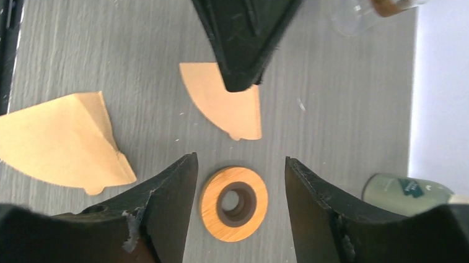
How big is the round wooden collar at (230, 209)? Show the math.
True size ~ 9.8 cm
Endpoints: (216, 237), (250, 170)
Size in pixels = sqrt((250 - 216)**2 + (237 - 170)**2) = 75 px
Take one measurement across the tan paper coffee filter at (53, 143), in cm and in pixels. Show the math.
True size ~ 9.0 cm
Endpoints: (41, 104), (66, 186)
Size in pixels = sqrt((66 - 41)**2 + (186 - 104)**2) = 86 px
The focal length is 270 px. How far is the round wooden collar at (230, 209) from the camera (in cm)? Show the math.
Distance = focal length * true size / size in pixels = 270 * 9.8 / 75 = 35.3 cm
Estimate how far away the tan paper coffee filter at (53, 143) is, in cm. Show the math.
Distance = focal length * true size / size in pixels = 270 * 9.0 / 86 = 28.3 cm
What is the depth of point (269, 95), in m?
0.416
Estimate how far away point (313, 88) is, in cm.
46.1
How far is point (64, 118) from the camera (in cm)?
28.2
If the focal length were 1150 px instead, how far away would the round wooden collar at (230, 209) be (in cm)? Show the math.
Distance = focal length * true size / size in pixels = 1150 * 9.8 / 75 = 150.3 cm
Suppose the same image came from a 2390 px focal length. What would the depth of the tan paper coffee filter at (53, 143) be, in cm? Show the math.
Distance = focal length * true size / size in pixels = 2390 * 9.0 / 86 = 250.1 cm
